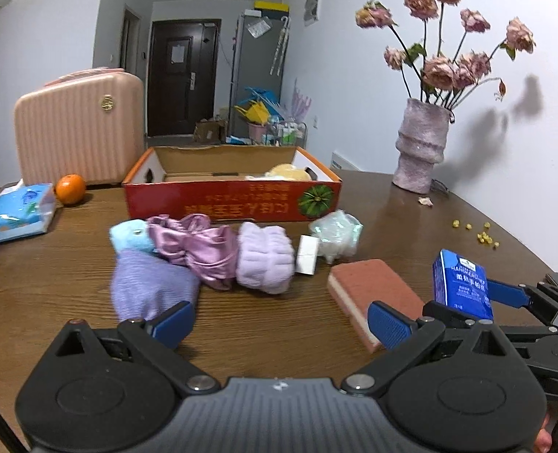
Range to the spot at pixel [375, 20]?
0.359 meters.
is the spot at pixel [159, 101] more distant from the lens than the spot at pixel [133, 32]
Yes or no?
Yes.
how much further is the spot at pixel [430, 146] than the spot at pixel [85, 193] from the cam
0.114 meters.
From where this photo was taken, how far away is the spot at pixel [372, 151]?
1.204 meters.
How far into the scene is the spot at pixel [215, 373], counting from the camera?
0.192 meters.
